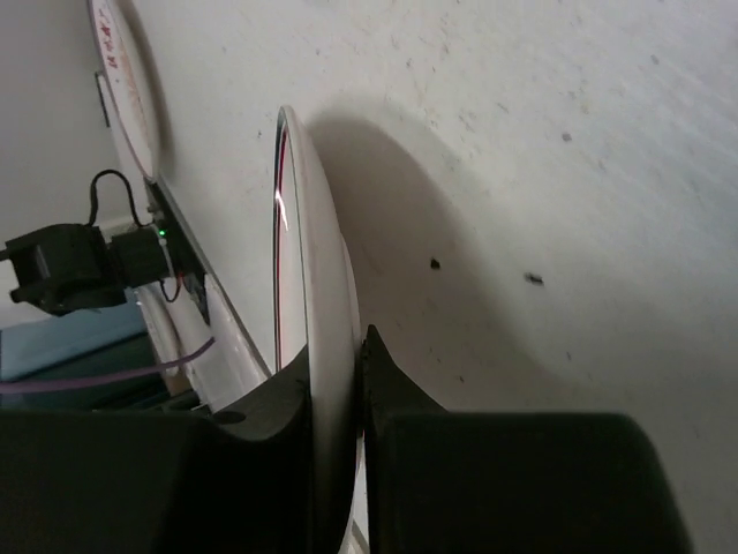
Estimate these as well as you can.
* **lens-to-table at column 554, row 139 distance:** 3.7 in
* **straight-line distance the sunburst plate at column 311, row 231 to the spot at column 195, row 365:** 31.2 in
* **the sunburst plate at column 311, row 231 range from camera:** 4.4 in
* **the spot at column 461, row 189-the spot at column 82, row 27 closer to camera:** the spot at column 461, row 189
